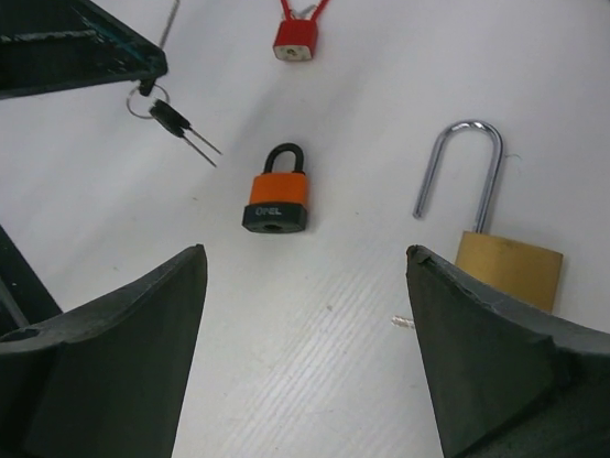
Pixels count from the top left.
Suppose the arm on whichever side of the frame is closer handles the silver shackle. Is that the left-side arm?
=> no
In top-left-origin pixel coordinates, is the y of the silver shackle minus the y of the padlock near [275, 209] negative or positive?
=> negative
Taking horizontal pixel position as a number rising toward the right, does the silver shackle score lower than the padlock?
=> no
